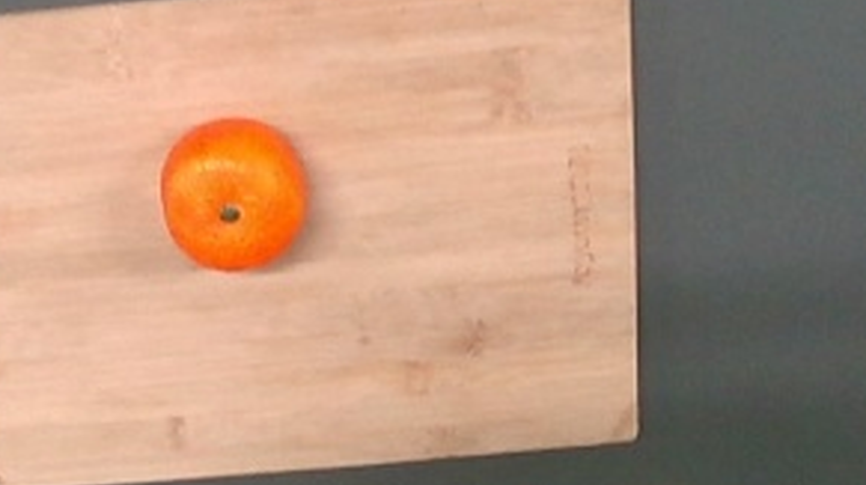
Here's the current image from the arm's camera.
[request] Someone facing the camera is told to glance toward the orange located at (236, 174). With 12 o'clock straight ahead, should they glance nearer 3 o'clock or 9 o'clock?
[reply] 3 o'clock
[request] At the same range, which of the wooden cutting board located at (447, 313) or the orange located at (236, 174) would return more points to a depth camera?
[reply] the wooden cutting board
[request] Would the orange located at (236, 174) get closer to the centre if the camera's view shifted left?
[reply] yes
